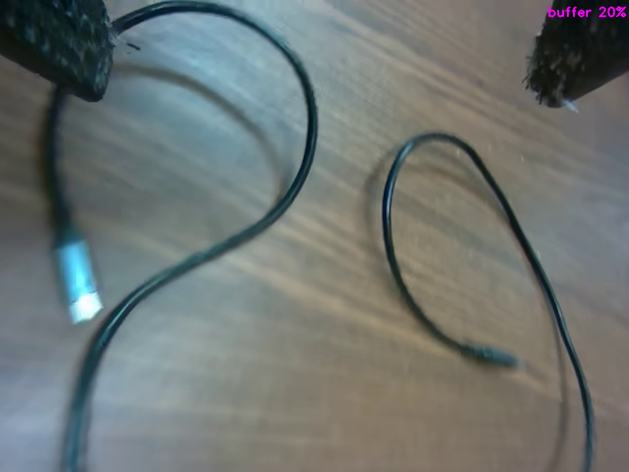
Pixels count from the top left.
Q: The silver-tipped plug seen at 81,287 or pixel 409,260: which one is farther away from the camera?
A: pixel 409,260
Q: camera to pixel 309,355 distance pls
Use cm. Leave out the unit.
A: 20.4
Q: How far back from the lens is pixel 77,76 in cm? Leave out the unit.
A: 8.2
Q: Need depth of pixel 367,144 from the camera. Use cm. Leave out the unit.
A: 24.8
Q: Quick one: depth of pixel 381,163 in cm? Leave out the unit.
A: 25.0
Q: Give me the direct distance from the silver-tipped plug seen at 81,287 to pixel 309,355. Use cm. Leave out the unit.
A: 10.4
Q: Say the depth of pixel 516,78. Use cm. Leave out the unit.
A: 34.0
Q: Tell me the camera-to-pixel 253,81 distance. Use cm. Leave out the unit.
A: 21.9
